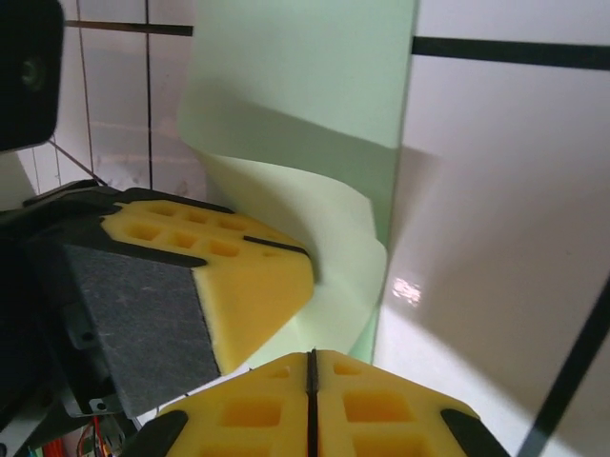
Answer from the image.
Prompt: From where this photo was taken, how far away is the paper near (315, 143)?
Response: Maybe 11.7 centimeters.

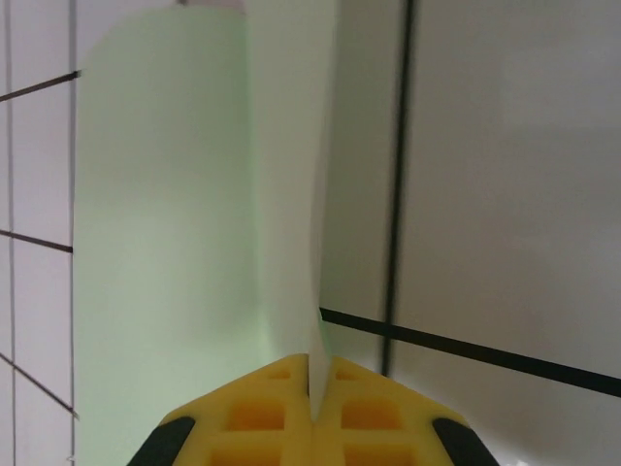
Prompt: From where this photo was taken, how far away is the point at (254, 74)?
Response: Maybe 13.8 centimeters.

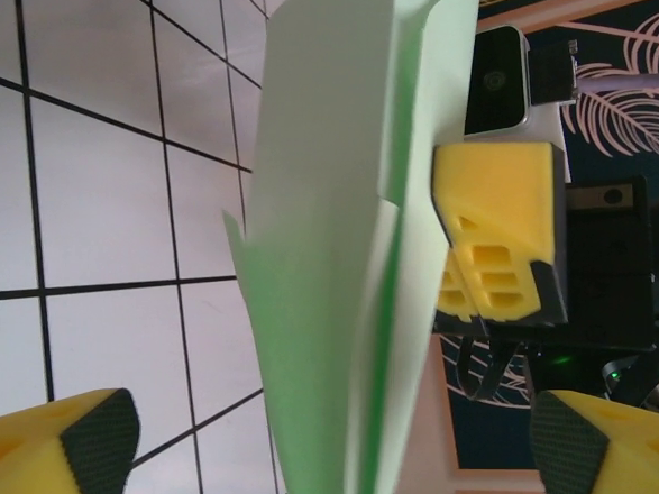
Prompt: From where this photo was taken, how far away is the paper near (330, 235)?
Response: Maybe 9.8 centimeters.

